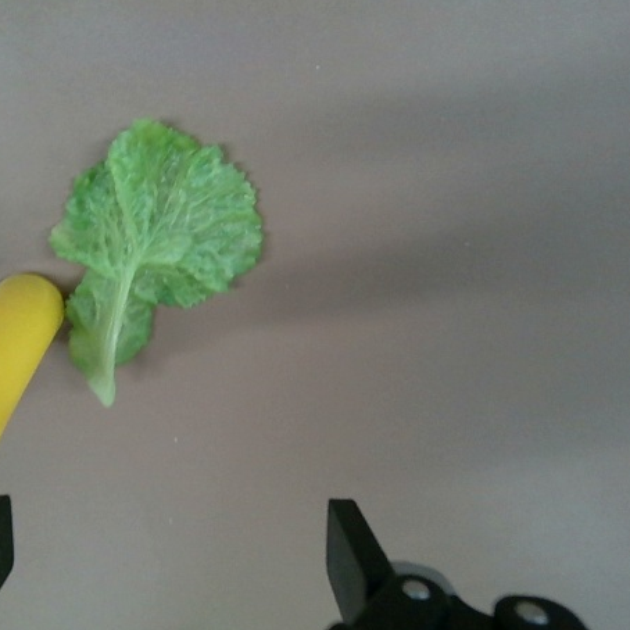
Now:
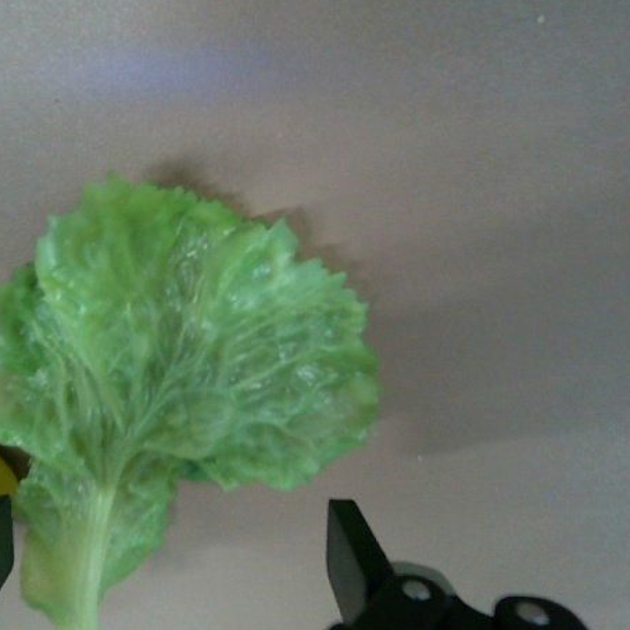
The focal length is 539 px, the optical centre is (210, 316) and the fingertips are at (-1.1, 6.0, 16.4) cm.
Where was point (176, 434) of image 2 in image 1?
[163, 252]
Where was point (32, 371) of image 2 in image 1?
[86, 227]
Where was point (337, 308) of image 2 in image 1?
[241, 191]
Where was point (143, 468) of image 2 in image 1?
[143, 282]
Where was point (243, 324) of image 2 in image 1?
[197, 195]
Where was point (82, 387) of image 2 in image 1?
[114, 233]
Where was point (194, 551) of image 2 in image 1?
[163, 359]
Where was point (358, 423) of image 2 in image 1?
[252, 254]
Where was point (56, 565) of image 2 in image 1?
[91, 339]
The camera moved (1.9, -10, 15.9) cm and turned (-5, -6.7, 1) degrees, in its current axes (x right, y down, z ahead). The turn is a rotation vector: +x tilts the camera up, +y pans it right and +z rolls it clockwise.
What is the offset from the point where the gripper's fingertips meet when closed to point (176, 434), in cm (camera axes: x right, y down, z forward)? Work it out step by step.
Same point in image 1: (163, 252)
Lens distortion: small
Without the rotation = (163, 252) rotated by (5, 6.7, -1) degrees = (224, 204)
Parallax in y = 204 - 434 = -230 px
Pixels from centre = 204 - 316 = -112 px
Depth = (focal length × move down - pixels from centre × move ahead) / parallax = (539 × (-10) - (-112) × 15.9) / (-230) = (-5390 - (-1780.8)) / (-230) = -3609.2 / (-230) = 15.7 cm
Right of the camera = (x - centre x) × depth / focal length = (176 - 210) × 15.7 / 539 = -1.0 cm
Down from the camera = (y - centre y) × depth / focal length = (434 - 316) × 15.7 / 539 = 3.4 cm
Offset = (right, down, depth) - fingertips = (-1.0, 3.4, 15.7) - (-1.1, 6.0, 16.4) = (0.1, -2.6, -0.7) cm
Would closing now pinch that exact spot? no
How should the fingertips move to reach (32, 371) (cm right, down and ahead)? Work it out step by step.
Same point in image 1: (86, 227)
Lens distortion: small
Without the rotation = (86, 227) rotated by (5, 6.7, -1) degrees = (147, 182)
Parallax in y = 182 - 371 = -189 px
Pixels from centre = 182 - 316 = -134 px
Depth = (focal length × move down - pixels from centre × move ahead) / parallax = (539 × (-10) - (-134) × 15.9) / (-189) = (-5390 - (-2130.6)) / (-189) = -3259.4 / (-189) = 17.2 cm
Right of the camera = (x - centre x) × depth / focal length = (32 - 210) × 17.2 / 539 = -5.7 cm
Down from the camera = (y - centre y) × depth / focal length = (371 - 316) × 17.2 / 539 = 1.8 cm
Offset = (right, down, depth) - fingertips = (-5.7, 1.8, 17.2) - (-1.1, 6.0, 16.4) = (-4.6, -4.2, 0.8) cm
Would closing now pinch that exact spot? no
